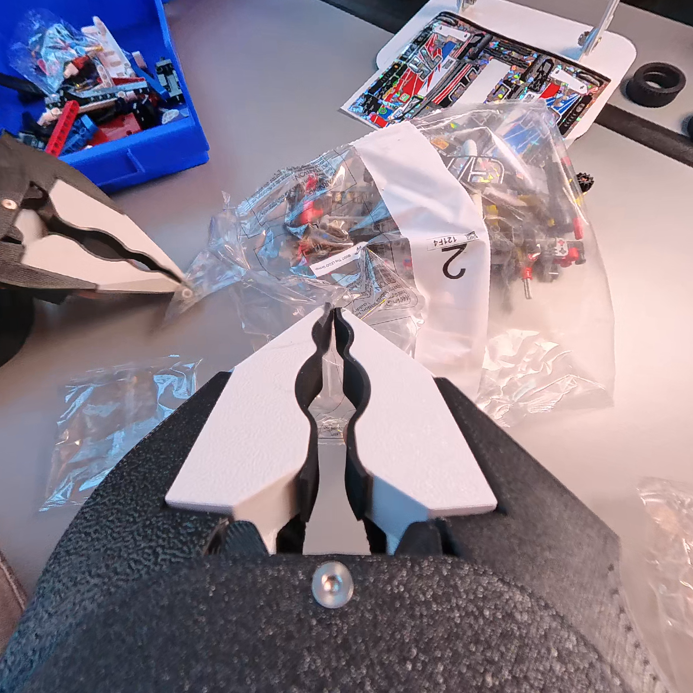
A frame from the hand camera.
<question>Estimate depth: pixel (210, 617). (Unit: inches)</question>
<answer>Estimated at 1.8 inches.</answer>
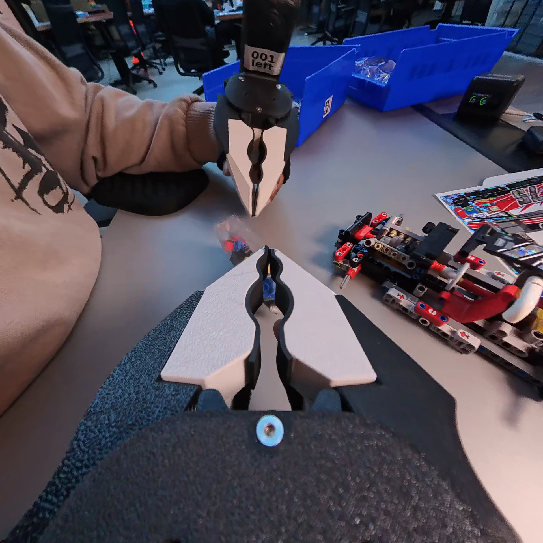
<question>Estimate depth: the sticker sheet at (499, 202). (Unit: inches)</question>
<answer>Estimated at 11.1 inches.</answer>
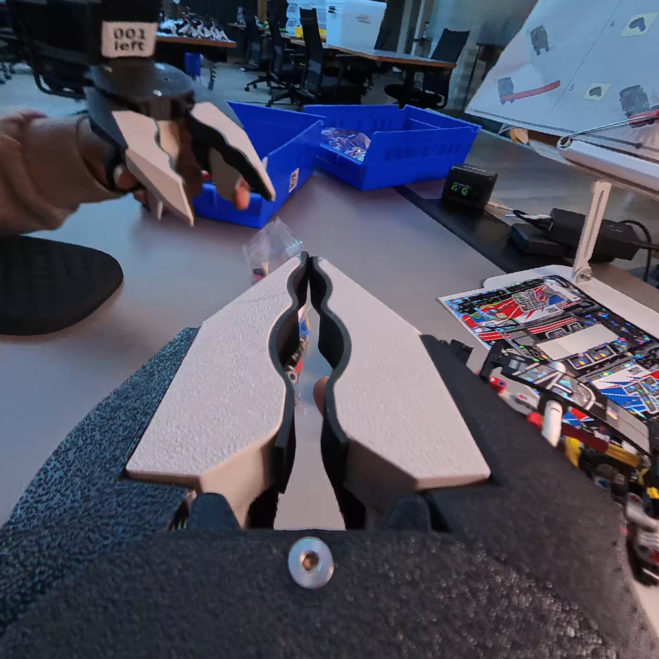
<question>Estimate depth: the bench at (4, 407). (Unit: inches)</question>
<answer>Estimated at 10.2 inches.</answer>
